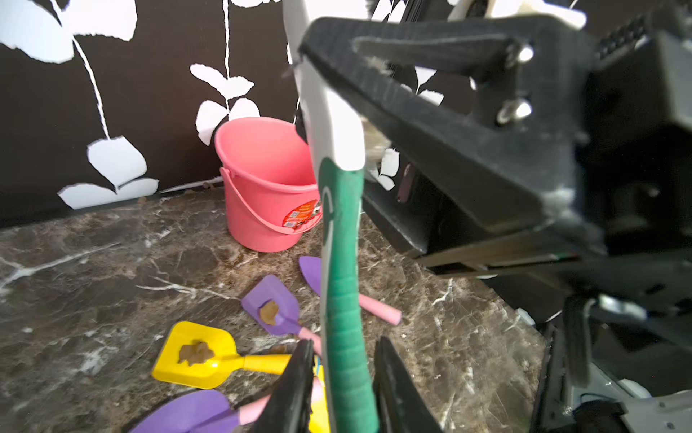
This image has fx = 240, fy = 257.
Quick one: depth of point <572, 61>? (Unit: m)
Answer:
0.068
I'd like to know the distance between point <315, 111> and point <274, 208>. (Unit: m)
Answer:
0.322
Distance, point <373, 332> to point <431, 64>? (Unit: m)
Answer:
0.439
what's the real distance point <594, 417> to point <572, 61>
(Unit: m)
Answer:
0.496
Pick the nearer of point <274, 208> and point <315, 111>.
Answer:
point <315, 111>
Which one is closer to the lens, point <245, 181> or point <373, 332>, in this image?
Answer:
point <245, 181>
